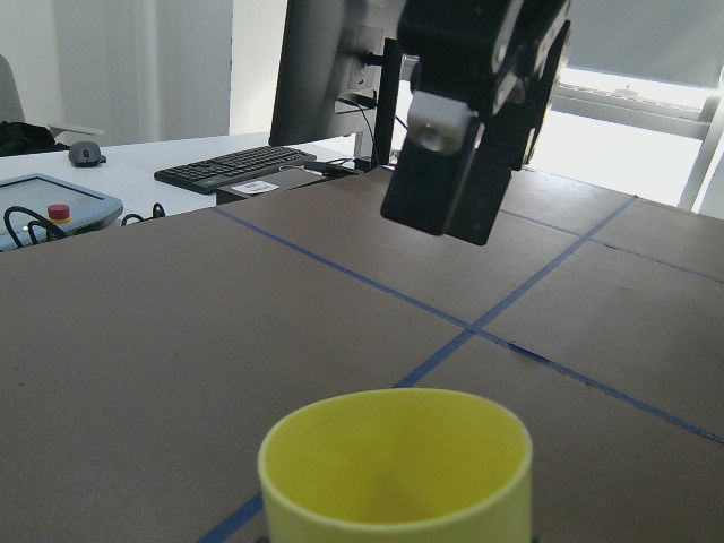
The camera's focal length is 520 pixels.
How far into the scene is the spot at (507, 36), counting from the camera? 17.3 cm
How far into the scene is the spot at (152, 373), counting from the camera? 39.1 cm
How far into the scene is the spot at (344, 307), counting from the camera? 52.1 cm
